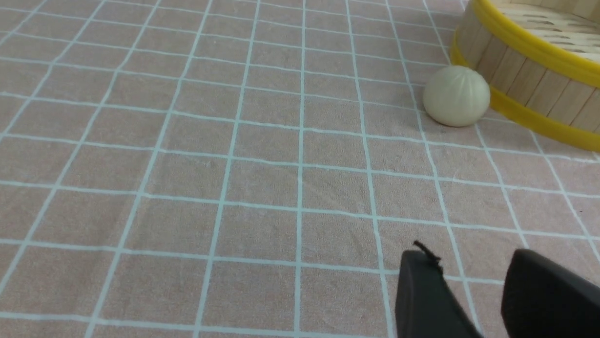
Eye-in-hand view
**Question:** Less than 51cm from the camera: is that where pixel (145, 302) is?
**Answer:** Yes

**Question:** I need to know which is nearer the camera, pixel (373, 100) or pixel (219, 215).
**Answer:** pixel (219, 215)

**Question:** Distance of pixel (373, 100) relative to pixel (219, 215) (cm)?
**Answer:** 17.4

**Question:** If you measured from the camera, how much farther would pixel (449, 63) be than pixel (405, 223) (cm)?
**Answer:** 15.3

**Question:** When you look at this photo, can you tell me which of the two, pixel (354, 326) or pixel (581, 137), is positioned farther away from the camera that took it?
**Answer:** pixel (581, 137)

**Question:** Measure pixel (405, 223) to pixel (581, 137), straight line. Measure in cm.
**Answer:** 18.6

